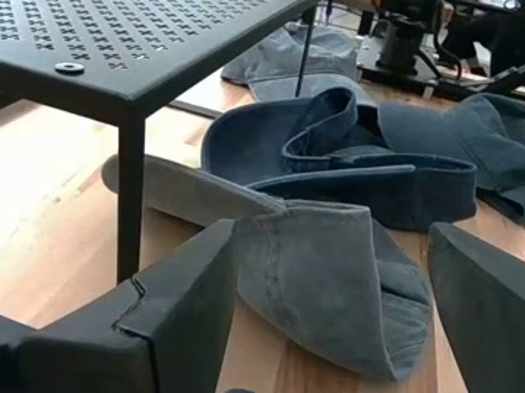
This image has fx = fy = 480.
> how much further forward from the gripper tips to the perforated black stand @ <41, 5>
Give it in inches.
6.4 inches.
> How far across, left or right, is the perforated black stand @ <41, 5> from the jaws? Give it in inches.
Left 5.6 inches.
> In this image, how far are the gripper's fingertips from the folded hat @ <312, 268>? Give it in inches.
5.8 inches.
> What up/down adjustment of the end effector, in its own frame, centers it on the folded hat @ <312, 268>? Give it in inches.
Down 3.2 inches.
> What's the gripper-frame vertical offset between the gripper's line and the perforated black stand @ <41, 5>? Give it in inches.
Up 2.1 inches.
